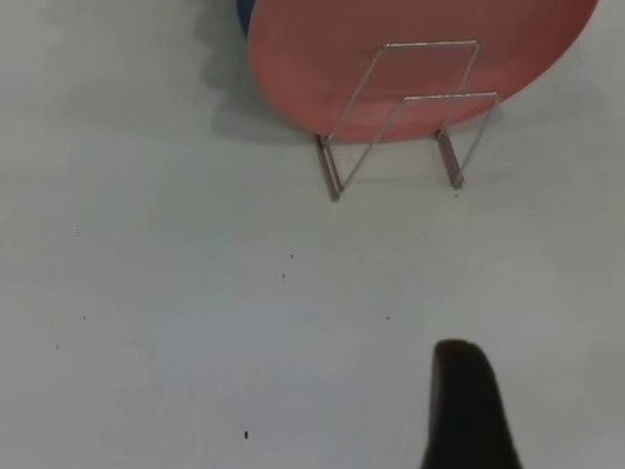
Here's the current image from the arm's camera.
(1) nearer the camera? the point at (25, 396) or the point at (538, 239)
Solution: The point at (25, 396).
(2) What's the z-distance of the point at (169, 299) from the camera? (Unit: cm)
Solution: 45 cm.
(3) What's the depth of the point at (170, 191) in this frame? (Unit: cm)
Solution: 48 cm.
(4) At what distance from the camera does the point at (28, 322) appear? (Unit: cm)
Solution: 43 cm.
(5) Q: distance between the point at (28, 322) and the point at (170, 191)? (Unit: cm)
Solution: 11 cm.
